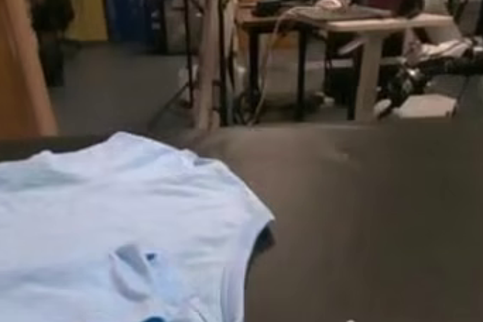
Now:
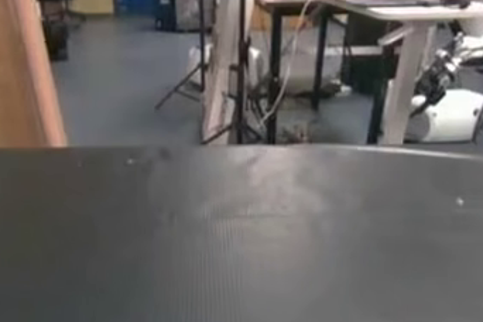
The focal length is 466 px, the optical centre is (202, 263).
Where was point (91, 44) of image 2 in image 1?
[86, 69]
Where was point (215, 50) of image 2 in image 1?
[200, 68]
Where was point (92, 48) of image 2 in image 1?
[87, 73]
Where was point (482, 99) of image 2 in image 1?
[452, 103]
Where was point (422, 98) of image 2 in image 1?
[388, 102]
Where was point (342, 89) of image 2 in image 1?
[325, 101]
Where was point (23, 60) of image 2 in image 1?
[21, 82]
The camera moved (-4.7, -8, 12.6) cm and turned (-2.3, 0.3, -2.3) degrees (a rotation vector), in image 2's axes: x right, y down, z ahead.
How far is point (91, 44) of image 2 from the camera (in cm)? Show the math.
In image 1: (86, 69)
Lens distortion: small
With the camera's turn undone = (86, 69) rotated by (2.3, -0.3, 2.3) degrees = (90, 42)
Parallax in y = 42 - 44 = -2 px, too small to triangulate
Depth ~ 497.2 cm
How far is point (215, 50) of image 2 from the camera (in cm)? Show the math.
In image 1: (200, 68)
Lens distortion: small
With the camera's turn undone = (200, 68) rotated by (2.3, -0.3, 2.3) degrees = (206, 46)
Parallax in x = 206 - 215 = -9 px, too small to triangulate
Depth ~ 234.2 cm
